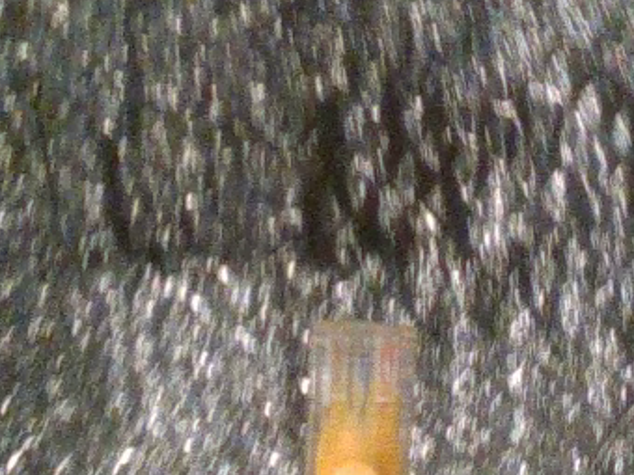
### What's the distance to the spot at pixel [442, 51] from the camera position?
About 21.8 centimeters

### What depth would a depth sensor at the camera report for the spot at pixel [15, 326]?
About 22.9 centimeters

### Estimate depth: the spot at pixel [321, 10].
About 21.3 centimeters

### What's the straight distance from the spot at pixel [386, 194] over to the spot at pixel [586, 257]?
About 4.6 centimeters

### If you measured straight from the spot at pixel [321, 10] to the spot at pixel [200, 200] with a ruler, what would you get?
About 4.3 centimeters

